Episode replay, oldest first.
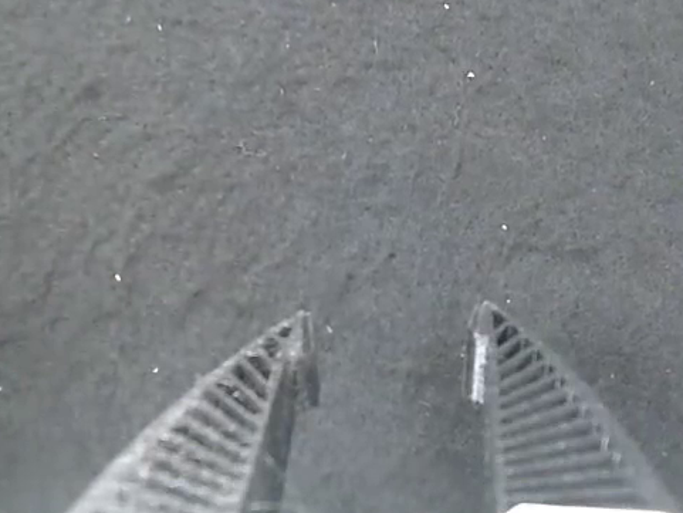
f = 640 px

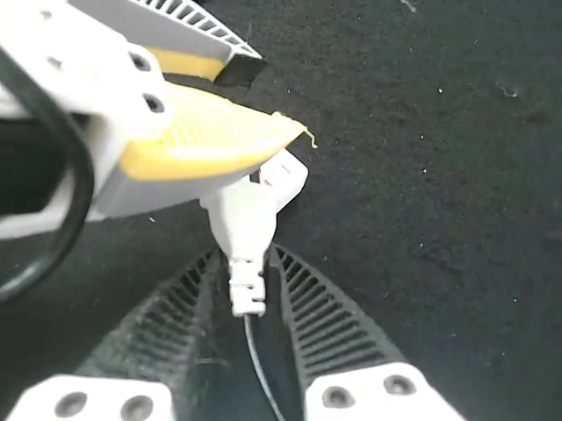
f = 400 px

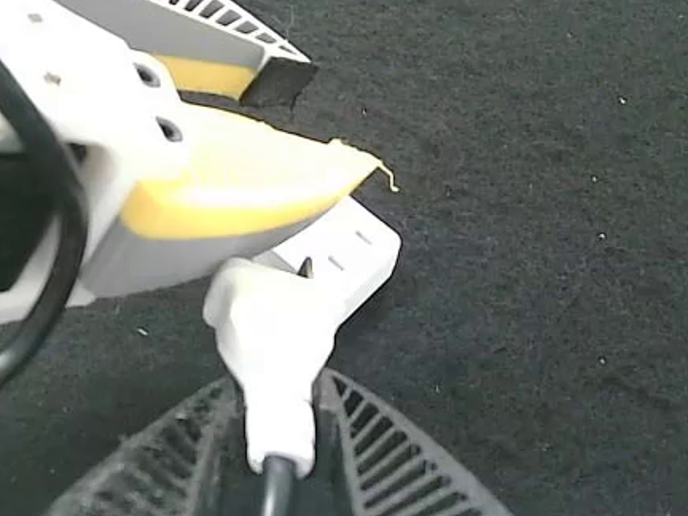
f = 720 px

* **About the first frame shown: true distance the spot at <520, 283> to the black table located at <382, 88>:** 7 cm.
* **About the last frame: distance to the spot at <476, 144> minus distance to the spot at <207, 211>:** 15 cm.
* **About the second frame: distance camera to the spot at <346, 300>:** 10 cm.
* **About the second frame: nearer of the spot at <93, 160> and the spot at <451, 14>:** The spot at <93, 160>.
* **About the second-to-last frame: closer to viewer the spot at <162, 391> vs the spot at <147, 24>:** The spot at <162, 391>.
